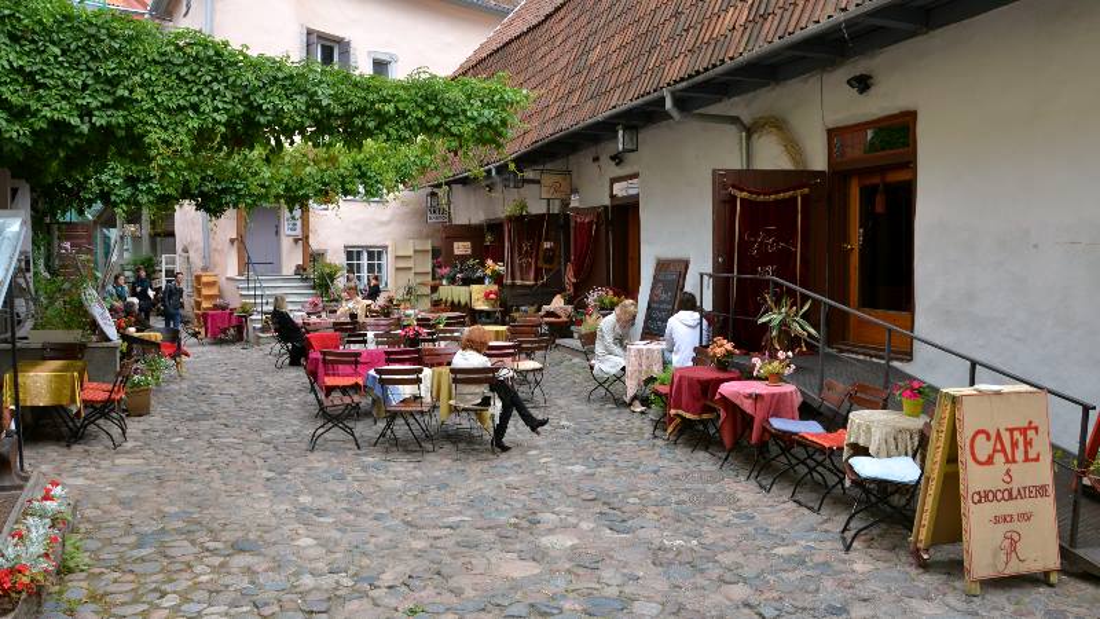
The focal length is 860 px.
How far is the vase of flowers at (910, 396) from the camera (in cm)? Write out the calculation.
Edge pixels: (910, 379), (910, 416)
True size ≈ 26.7 cm
Size in pixels = 416 - 379 = 37 px
Depth = focal length · true size / size in pixels = 860 · 26.7 / 37 = 620.6 cm
